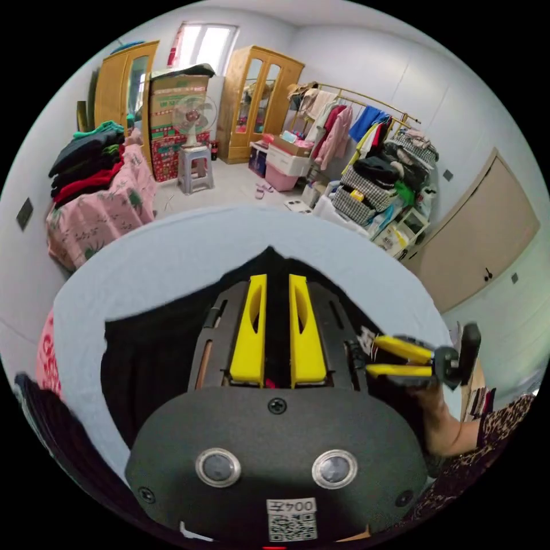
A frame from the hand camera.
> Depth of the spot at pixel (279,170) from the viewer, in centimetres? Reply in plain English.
The estimated depth of the spot at pixel (279,170) from the camera is 151.5 cm.
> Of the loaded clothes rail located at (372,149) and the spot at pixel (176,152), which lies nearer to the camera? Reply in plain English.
Comparing how far the loaded clothes rail located at (372,149) and the spot at pixel (176,152) are from the camera, the nearer is the loaded clothes rail located at (372,149).
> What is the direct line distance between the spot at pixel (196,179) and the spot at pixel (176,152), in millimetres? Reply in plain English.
From the spot at pixel (196,179) to the spot at pixel (176,152) it is 474 mm.
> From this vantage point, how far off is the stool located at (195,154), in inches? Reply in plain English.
From where the picture was taken, the stool located at (195,154) is about 43.6 in away.
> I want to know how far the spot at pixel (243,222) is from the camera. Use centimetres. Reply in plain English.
From where the picture was taken, the spot at pixel (243,222) is about 29.5 cm away.
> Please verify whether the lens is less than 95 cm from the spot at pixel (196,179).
No.
